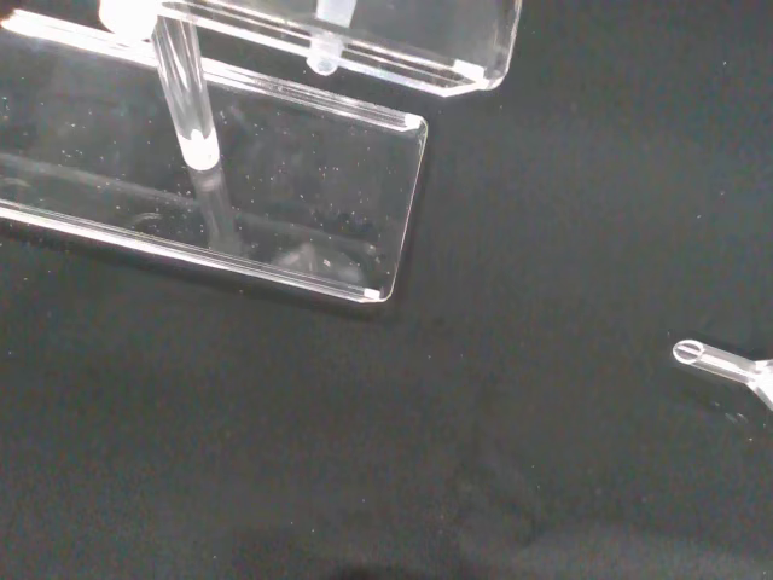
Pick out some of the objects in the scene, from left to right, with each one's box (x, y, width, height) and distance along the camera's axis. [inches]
1. clear plastic tray: [0, 11, 426, 291], 13.7 in
2. clear plastic tube: [152, 17, 68, 155], 9.8 in
3. clear plastic tray: [162, 0, 359, 97], 6.9 in
4. clear plastic tube: [673, 340, 100, 70], 13.9 in

